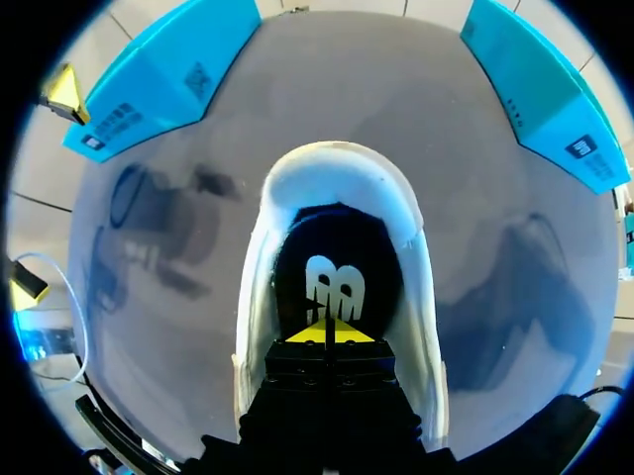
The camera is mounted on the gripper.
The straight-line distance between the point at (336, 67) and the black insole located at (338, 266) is 24.4 centimeters.
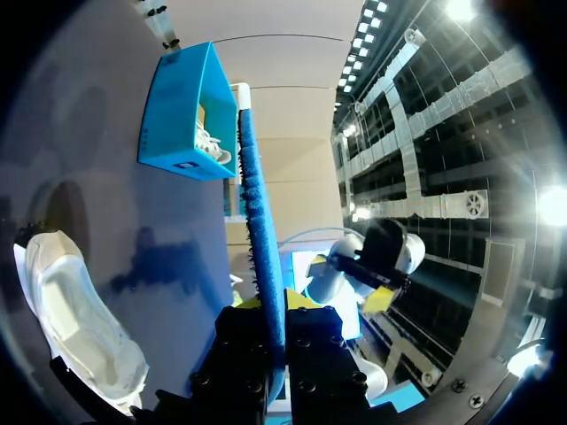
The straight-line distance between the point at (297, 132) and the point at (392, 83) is 417.9 centimeters.
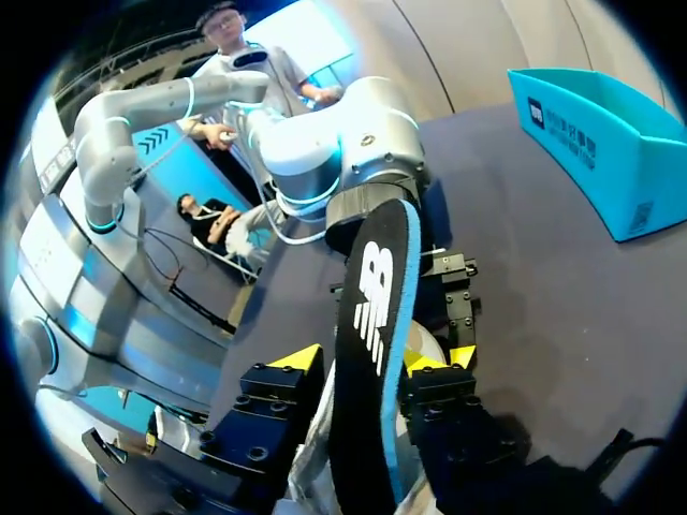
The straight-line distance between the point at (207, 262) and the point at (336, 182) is 218.3 centimeters.
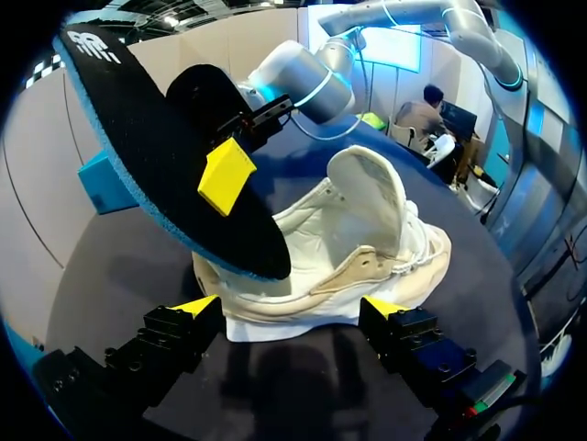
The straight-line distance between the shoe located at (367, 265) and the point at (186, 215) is 10.1 centimeters.
